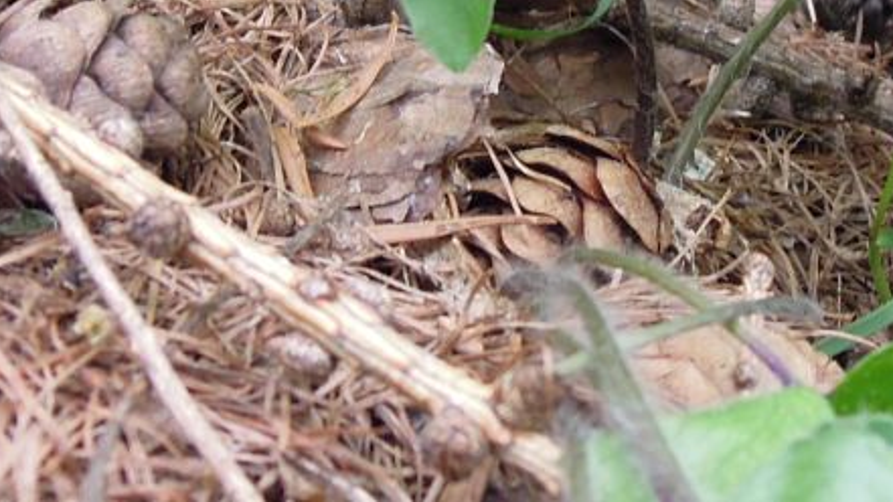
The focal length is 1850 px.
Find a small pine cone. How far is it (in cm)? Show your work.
Location: (114, 71)
Edge pixels: (9, 21), (201, 114)
Apparent span = √((201 - 9)² + (114 - 21)²) = 213 px
True span ≈ 2.5 cm
Distance from the camera = focal length · true span / apparent span = 1850 · 2.5 / 213 = 21.7 cm
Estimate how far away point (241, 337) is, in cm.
20.1
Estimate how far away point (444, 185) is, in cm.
23.4
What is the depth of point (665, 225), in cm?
23.6
